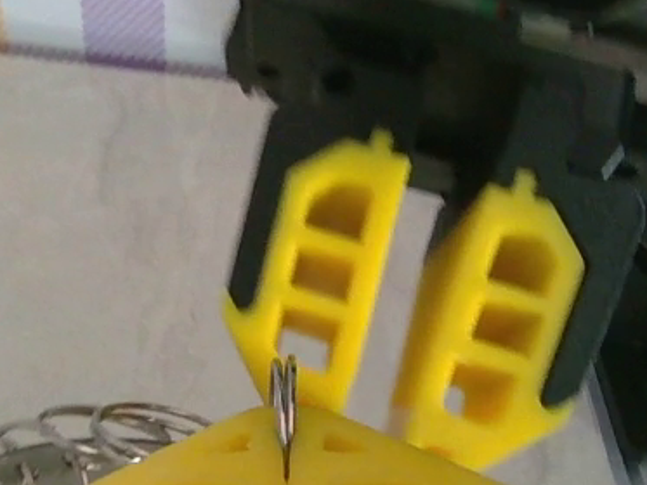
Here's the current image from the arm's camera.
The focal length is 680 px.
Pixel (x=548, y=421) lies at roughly 12.1 cm from the camera.
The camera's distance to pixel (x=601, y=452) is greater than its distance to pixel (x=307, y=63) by 26.8 cm.
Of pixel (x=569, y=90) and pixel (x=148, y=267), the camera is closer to pixel (x=569, y=90).
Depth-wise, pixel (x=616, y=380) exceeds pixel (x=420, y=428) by 30.5 cm.
